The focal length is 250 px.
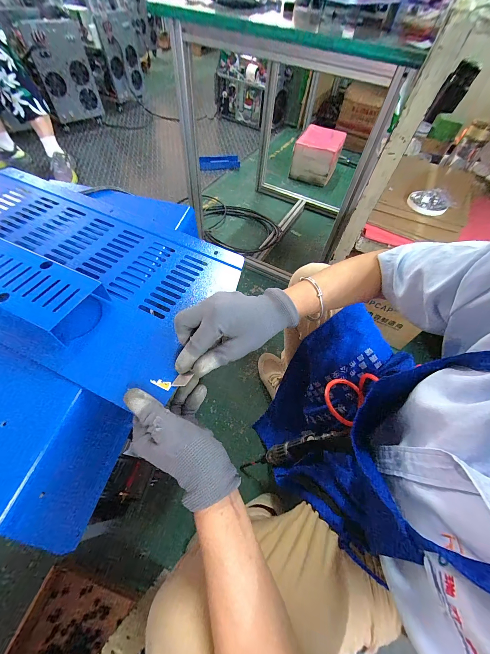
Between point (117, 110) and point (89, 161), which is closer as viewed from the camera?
point (89, 161)

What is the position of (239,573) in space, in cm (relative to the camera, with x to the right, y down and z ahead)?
(-0.4, 20.9, 21.4)

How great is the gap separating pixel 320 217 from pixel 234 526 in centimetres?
144.1

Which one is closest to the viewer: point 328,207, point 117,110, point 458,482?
point 458,482

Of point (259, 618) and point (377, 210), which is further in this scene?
point (377, 210)

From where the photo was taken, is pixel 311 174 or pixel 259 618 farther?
pixel 311 174

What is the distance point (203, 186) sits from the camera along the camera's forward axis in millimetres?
1388

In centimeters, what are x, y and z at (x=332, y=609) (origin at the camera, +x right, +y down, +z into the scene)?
(10.2, 33.1, 29.4)

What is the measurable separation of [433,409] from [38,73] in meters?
2.448

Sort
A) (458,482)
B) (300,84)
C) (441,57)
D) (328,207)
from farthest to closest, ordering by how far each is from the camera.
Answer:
(300,84) → (328,207) → (441,57) → (458,482)

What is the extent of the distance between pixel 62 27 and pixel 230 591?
2482mm

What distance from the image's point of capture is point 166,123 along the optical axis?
1.833 meters

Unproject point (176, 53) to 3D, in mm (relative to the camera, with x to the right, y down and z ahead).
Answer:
(-183, -725, 668)

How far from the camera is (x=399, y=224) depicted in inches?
26.02

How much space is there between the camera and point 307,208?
1.371 meters

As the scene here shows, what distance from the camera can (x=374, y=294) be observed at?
1.245ft

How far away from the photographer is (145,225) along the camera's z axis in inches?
17.26

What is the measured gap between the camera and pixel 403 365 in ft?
1.536

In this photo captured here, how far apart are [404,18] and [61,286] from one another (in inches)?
35.77

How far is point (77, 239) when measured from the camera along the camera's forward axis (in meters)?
0.407

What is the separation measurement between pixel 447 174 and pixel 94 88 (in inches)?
85.22

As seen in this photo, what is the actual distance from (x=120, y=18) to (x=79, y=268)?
254.9 centimetres

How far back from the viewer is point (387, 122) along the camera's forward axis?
1.769ft
